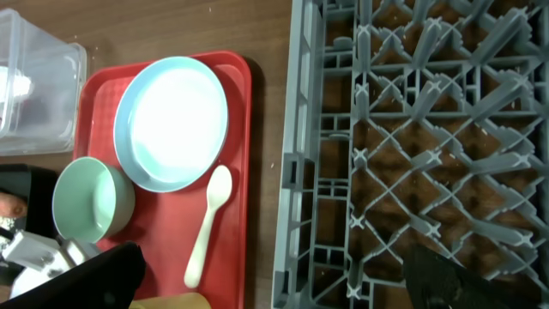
<question>Relative to the gripper's current aim, how far over and up or down is the grey rack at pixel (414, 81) in m? No need to be exact. Reply in plain English.</question>
<answer>You'd go 0.15m to the right and 0.02m up.</answer>
<question>Would the grey rack remain out ahead of the end effector after it moves 0.11m forward?</question>
<answer>Yes</answer>
<question>please estimate depth for the pale blue plate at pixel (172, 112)
Report lengths in m. No need to be exact. Reply in plain English.</question>
<answer>Close to 0.40m.</answer>
